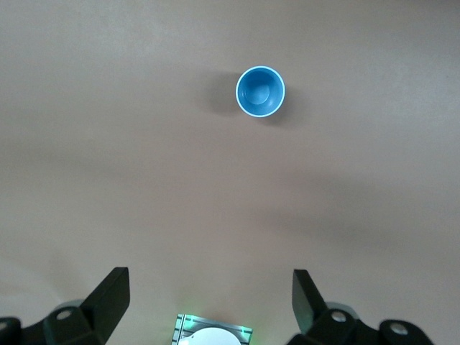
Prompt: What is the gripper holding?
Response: The gripper isn't holding anything between its fingers.

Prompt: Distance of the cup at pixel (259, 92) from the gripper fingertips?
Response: 44.3 cm.

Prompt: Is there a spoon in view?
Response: No, there isn't.

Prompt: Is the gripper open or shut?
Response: Open.

